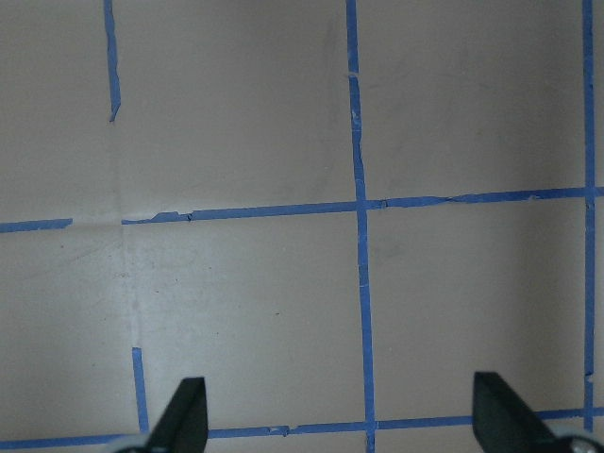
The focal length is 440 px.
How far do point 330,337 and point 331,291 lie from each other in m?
0.050

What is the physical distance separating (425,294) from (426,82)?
21.9 cm

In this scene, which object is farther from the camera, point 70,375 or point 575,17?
point 70,375

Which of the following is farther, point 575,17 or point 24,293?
point 24,293

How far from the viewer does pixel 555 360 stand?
1.542 feet

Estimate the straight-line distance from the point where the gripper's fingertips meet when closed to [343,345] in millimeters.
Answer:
319

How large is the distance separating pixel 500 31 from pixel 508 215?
0.609 feet

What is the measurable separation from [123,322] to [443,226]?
35.3 cm

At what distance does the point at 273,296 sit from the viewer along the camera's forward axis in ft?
1.527

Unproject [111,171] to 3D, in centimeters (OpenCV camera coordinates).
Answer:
(-19.9, -5.7, 45.4)

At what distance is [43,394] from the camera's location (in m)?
0.477

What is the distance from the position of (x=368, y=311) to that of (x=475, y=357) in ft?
0.410

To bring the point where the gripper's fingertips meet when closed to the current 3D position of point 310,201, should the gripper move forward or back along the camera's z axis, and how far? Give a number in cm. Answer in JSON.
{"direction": "forward", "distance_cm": 29.6}

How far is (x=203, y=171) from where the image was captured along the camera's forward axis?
454mm

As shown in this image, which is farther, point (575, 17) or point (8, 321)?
point (8, 321)

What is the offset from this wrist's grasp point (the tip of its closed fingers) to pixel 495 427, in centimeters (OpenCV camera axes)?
(4.4, 0.1, -3.3)

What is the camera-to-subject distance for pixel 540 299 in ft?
1.523

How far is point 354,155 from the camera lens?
0.451m

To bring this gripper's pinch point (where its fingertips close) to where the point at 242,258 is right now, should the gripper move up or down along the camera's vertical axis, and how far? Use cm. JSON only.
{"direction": "up", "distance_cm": 2.4}

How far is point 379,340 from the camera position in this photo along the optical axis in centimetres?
46.9

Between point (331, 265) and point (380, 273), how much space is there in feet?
0.172

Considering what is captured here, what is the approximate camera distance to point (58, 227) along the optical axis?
460 mm

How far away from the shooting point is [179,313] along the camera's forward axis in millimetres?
468

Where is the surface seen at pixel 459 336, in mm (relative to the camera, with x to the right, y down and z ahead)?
(165, 117, 468)

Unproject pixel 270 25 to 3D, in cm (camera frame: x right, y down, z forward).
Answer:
(-3.4, -20.2, 43.9)
